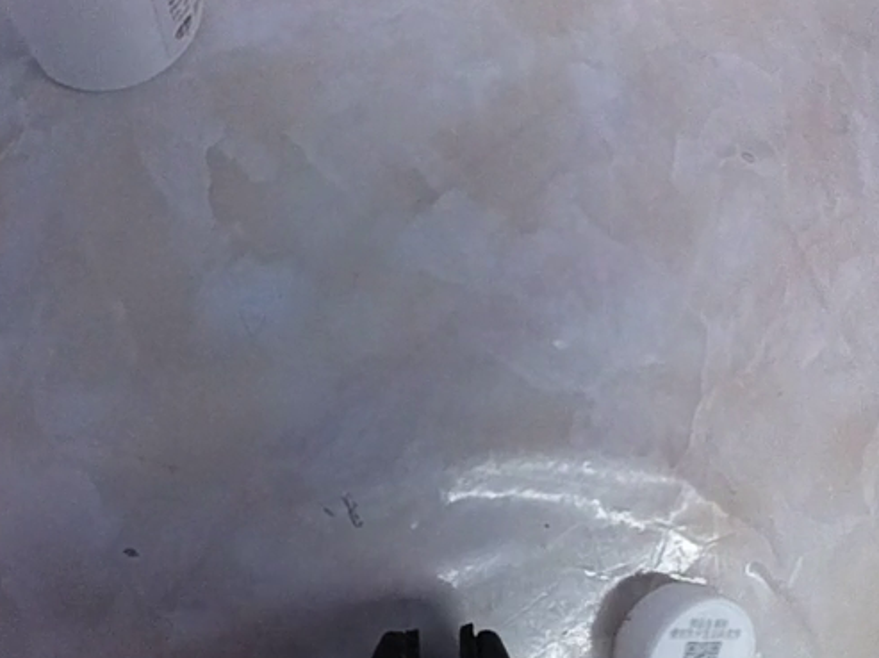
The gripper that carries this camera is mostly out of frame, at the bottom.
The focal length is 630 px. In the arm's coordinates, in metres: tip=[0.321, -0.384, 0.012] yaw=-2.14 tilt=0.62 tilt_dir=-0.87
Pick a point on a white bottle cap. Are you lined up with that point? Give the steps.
White bottle cap: pixel (685, 641)
Where the gripper would land if it went straight down: (434, 647)
Offset right in the picture ≈ 0.042 m
Offset up in the picture ≈ -0.002 m
Picture right, in the arm's axes = (cos(yaw), sin(yaw)) = (cos(-2.14), sin(-2.14)) = (-0.539, -0.842)
Picture up, in the arm's axes = (-sin(yaw), cos(yaw)) = (0.842, -0.539)
Move = offset right × picture right + offset up × picture up = 0.042 × (-0.539, -0.842) + (-0.002) × (0.842, -0.539) = (-0.024, -0.034) m
New position = tip + move = (0.321, -0.384) + (-0.024, -0.034) = (0.297, -0.418) m
Length of the move = √((-0.024)² + (-0.034)²) = 0.042 m
Lined up (within 0.02 m)? 0.042 ≥ 0.02, so no
